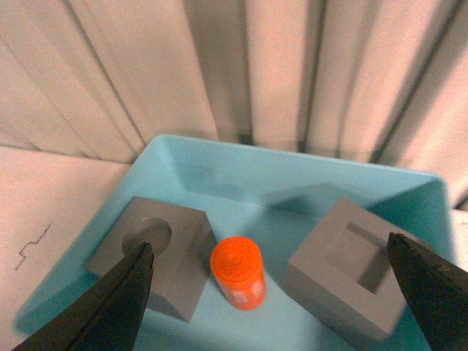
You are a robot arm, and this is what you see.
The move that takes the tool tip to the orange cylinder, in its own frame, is one centimetre left, twelve centimetres down and eleven centimetres forward.
